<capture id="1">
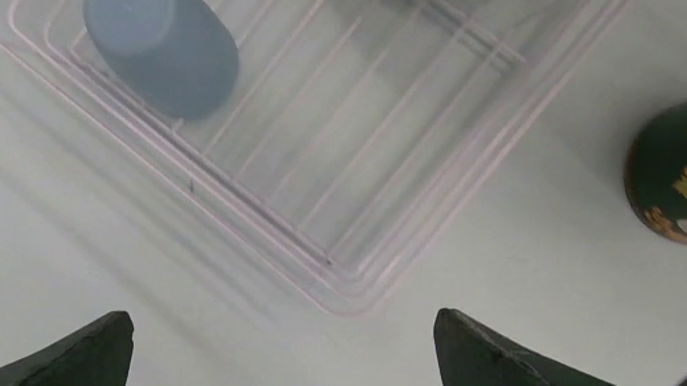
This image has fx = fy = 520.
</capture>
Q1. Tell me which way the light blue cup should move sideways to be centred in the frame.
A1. Right.

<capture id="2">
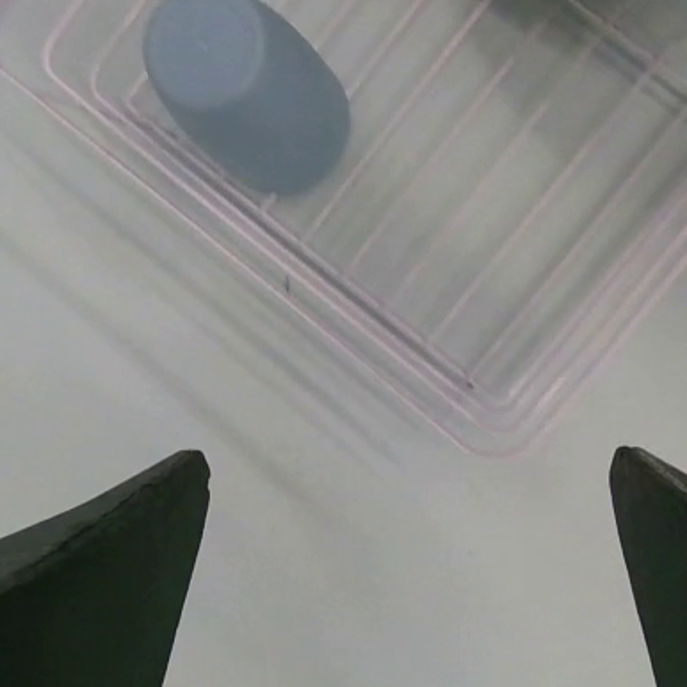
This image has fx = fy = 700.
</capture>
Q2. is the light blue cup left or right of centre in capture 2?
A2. Left.

